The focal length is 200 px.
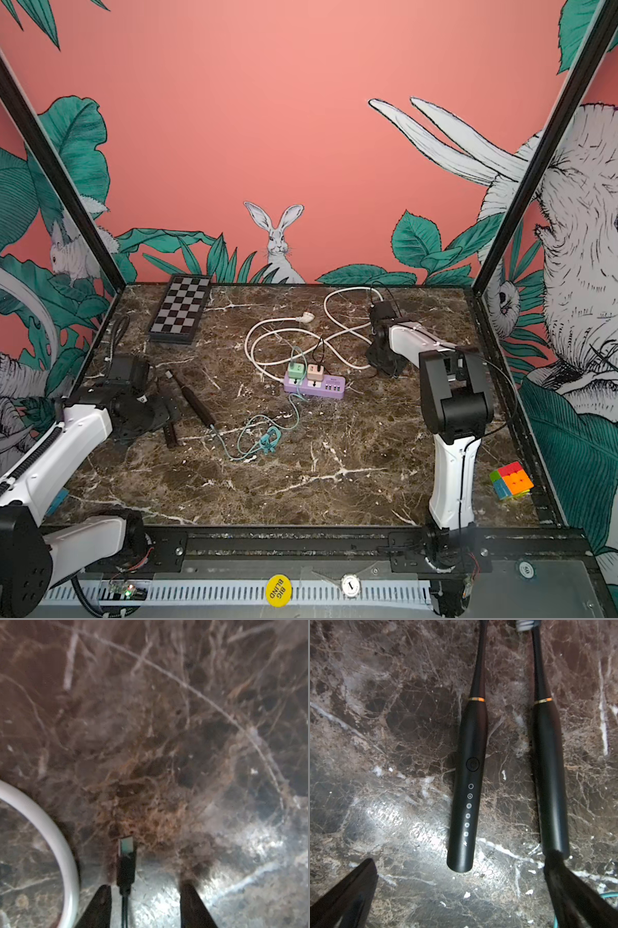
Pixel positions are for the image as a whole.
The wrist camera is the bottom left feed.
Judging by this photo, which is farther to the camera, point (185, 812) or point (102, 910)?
point (185, 812)

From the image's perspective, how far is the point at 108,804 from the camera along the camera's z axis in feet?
0.309

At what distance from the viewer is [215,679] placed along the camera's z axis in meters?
0.085

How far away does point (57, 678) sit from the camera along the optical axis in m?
0.086

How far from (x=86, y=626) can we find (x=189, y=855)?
0.105 m

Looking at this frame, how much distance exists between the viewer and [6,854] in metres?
0.100

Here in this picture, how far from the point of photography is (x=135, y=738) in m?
0.089

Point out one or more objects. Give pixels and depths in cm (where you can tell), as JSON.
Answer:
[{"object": "glossy white cord", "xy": [53, 835]}, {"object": "black plug", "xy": [126, 869], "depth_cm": 9.6}]

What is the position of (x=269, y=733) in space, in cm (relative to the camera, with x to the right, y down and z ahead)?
(4.9, -1.6, 8.8)

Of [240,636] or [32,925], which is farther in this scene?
[32,925]

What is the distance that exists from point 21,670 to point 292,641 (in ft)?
0.368

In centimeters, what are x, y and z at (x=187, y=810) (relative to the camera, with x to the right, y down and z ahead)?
(1.5, 1.6, 9.4)

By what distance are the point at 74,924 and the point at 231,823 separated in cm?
9.6

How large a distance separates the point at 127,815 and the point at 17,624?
9.1 centimetres

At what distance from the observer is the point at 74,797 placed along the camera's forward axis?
94mm

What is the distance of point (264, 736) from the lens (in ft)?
0.288

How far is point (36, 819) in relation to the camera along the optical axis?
0.295 feet

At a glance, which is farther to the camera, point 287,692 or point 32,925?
point 32,925
